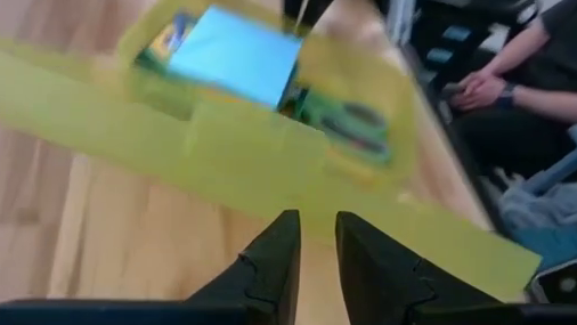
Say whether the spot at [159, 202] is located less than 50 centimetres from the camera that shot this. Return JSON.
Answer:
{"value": true}
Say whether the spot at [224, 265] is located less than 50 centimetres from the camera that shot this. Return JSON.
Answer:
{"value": true}
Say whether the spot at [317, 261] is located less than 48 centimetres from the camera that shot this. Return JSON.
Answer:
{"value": true}
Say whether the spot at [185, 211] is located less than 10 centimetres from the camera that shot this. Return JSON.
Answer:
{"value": false}
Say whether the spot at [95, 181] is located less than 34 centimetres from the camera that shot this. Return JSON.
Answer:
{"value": true}
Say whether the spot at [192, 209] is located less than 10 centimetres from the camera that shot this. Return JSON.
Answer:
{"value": false}
